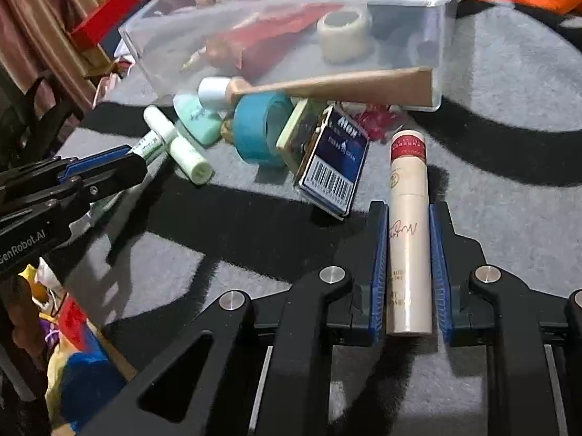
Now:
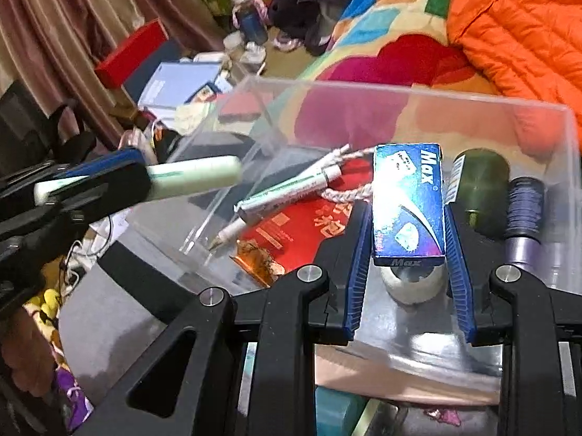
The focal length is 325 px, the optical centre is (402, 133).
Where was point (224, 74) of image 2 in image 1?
hidden
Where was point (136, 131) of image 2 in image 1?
[113, 76]
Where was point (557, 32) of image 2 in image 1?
out of view
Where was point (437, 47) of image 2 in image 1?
out of view
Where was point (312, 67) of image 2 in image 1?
out of view
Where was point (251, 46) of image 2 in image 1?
out of view
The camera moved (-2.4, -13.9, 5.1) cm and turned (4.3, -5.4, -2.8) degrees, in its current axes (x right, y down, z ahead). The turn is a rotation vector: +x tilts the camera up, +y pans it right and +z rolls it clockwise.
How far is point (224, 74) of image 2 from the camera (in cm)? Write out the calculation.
Match in image 1: hidden, so can't triangulate
Estimated depth ≈ 79.3 cm
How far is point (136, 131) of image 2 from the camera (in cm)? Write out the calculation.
Match in image 1: (113, 76)
Lens distortion: too large to triangulate
Estimated depth ≈ 61.6 cm
